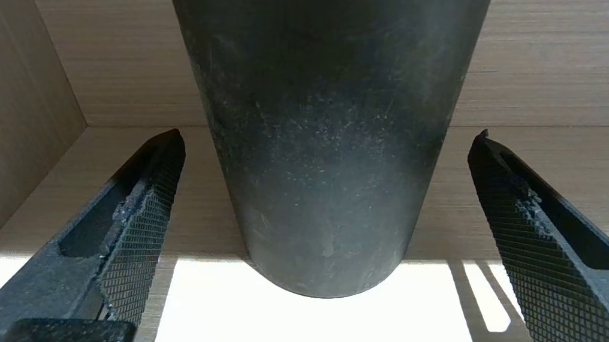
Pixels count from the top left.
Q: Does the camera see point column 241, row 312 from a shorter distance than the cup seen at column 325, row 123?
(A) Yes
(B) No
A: B
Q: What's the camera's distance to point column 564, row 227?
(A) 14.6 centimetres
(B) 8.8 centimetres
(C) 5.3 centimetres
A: B
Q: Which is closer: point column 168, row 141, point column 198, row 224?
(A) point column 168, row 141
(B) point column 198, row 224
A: A
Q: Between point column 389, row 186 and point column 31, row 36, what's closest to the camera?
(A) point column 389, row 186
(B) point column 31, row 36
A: A
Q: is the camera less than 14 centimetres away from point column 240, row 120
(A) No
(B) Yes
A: B
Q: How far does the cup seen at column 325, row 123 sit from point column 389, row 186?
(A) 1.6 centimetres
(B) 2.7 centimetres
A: B
